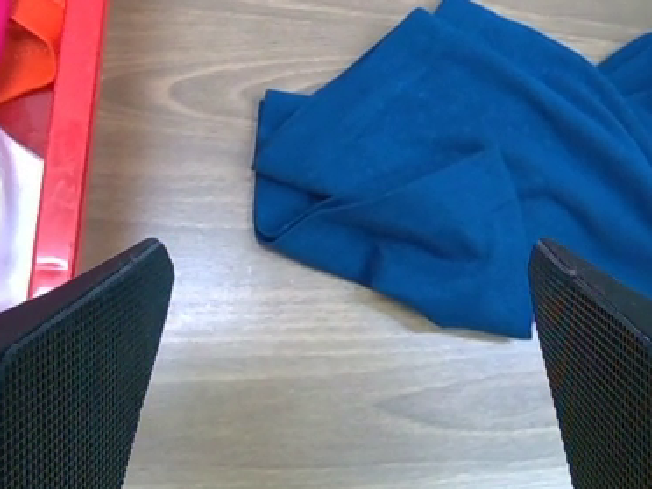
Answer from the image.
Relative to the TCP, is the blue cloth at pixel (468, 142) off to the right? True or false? true
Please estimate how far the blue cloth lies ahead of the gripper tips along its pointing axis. 0.134 meters
